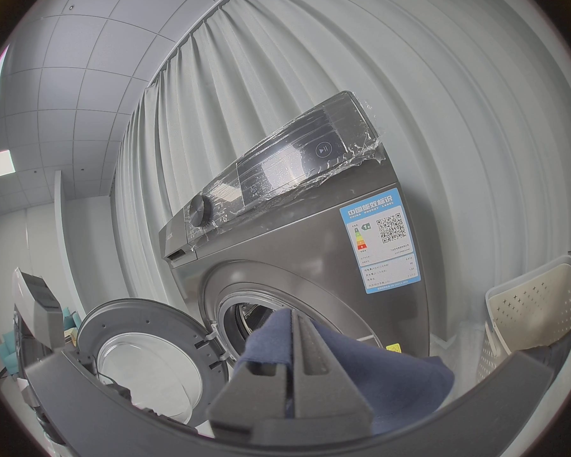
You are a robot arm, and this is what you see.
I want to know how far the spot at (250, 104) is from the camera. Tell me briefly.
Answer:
Maybe 77.4 centimetres.
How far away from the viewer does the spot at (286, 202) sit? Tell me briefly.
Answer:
Its depth is about 20.4 centimetres.
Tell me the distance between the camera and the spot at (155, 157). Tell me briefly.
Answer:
I'd estimate 107.4 centimetres.
